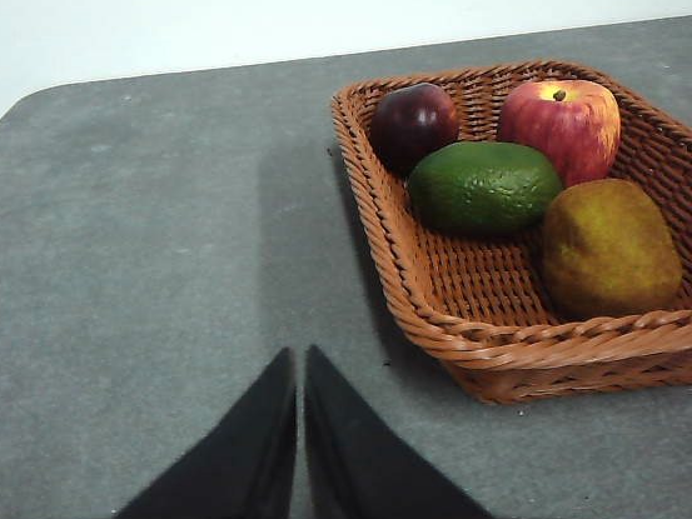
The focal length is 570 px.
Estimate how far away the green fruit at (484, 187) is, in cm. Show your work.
Real size ≈ 5.4 cm
Opposite edges: (484, 141), (484, 235)
Apparent size = 235 - 141 = 94 px
Distance from the camera = focal length · real size / apparent size = 570 · 5.4 / 94 = 32.7 cm
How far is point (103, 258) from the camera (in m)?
0.374
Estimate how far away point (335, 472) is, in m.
0.082
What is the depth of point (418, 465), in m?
0.077
